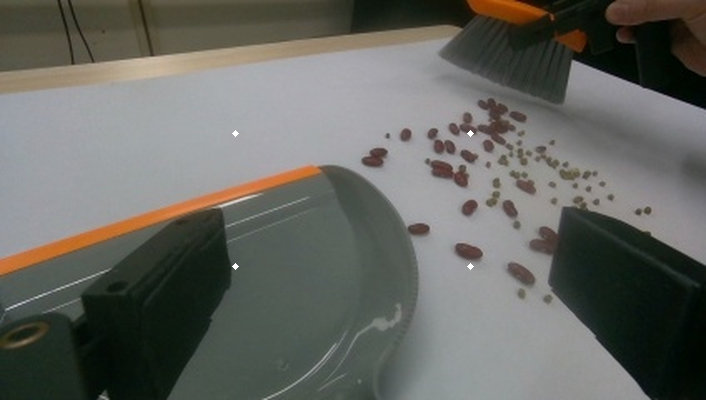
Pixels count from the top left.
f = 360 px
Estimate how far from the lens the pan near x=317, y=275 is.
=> Around 19 cm.
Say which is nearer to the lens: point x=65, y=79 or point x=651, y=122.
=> Point x=65, y=79.
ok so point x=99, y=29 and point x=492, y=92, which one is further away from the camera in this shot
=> Point x=99, y=29.
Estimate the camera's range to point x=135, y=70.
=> Around 37 cm.
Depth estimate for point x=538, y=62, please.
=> Around 38 cm.
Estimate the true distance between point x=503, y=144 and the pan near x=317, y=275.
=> Around 22 cm.
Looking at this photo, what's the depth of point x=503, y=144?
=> Around 33 cm.
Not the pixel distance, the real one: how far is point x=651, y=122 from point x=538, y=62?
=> Around 16 cm.
